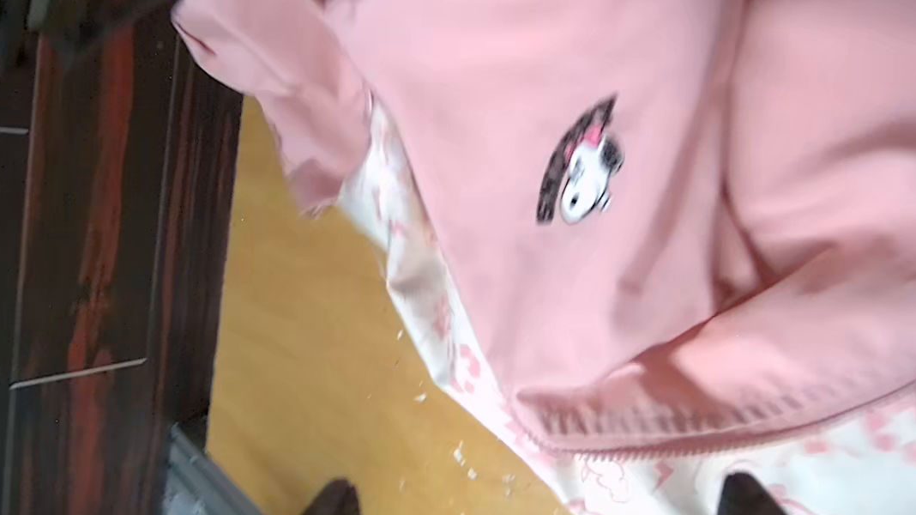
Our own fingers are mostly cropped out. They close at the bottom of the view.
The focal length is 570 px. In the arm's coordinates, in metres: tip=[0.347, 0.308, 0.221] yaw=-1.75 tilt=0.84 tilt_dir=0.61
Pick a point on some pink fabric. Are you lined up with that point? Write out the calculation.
Pink fabric: pixel (867, 118)
Where the gripper would land, going straight down: (785, 348)
Offset right in the image ~ 0.031 m
Offset up in the image ~ 0.079 m
Image right, in the arm's axes = (cos(yaw), sin(yaw)) = (cos(-1.75), sin(-1.75)) = (-0.178, -0.984)
Image up, in the arm's axes = (-sin(yaw), cos(yaw)) = (0.984, -0.178)
Move = offset right * image right + offset up * image up = 0.031 * (-0.178, -0.984) + 0.079 * (0.984, -0.178) = (0.072, -0.045) m
New position = tip + move = (0.347, 0.308) + (0.072, -0.045) = (0.419, 0.263) m
Distance to move = sqrt(0.072**2 + (-0.045)**2) = 0.085 m
Lined up (within 0.02 m)? 0.085 >= 0.02, so no
